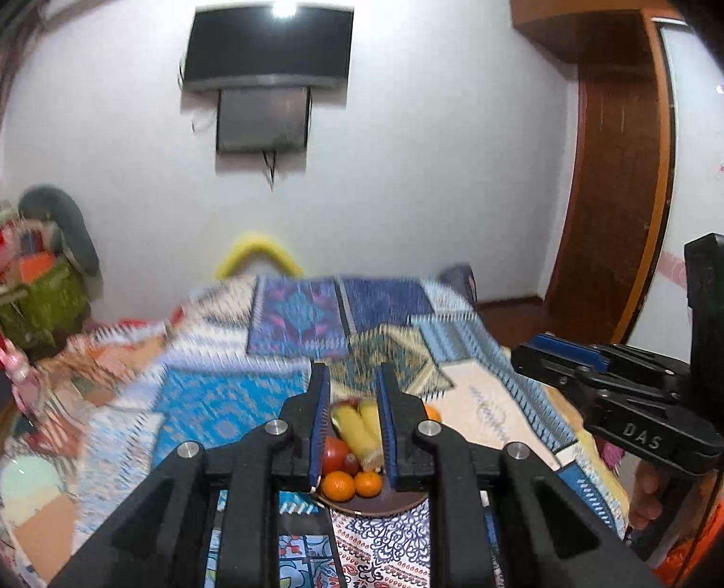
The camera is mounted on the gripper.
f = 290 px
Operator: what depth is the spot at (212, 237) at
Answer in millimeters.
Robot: 1216 millimeters
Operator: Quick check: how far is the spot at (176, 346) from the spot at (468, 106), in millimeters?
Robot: 1673 millimeters
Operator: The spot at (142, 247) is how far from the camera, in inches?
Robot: 43.3 inches
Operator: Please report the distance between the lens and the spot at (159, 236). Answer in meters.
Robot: 1.117 meters
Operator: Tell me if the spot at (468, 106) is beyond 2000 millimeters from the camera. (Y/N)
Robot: N
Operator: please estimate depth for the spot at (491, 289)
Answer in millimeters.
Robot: 1917 millimeters
